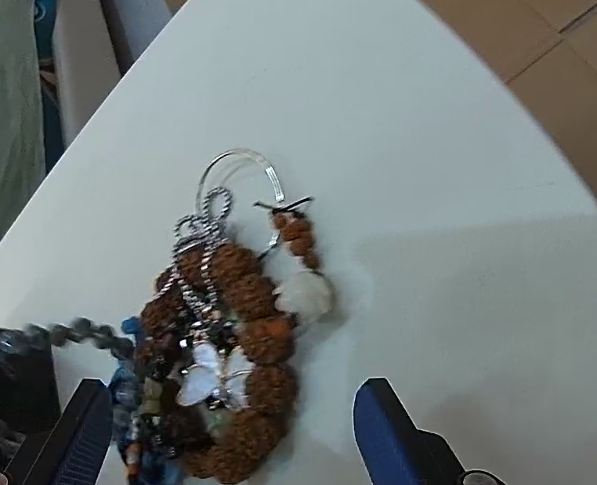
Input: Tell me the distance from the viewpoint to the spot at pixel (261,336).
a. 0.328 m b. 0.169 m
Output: b. 0.169 m
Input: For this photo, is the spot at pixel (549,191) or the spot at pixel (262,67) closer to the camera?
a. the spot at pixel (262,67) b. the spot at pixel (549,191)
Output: b. the spot at pixel (549,191)
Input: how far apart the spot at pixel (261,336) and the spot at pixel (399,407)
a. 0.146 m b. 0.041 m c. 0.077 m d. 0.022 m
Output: c. 0.077 m
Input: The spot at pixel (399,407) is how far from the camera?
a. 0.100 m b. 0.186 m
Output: a. 0.100 m
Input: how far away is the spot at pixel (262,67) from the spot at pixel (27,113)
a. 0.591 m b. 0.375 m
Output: a. 0.591 m
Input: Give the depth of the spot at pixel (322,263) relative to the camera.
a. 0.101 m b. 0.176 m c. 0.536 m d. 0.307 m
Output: b. 0.176 m
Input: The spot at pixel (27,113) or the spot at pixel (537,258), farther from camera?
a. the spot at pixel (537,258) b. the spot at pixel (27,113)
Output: b. the spot at pixel (27,113)
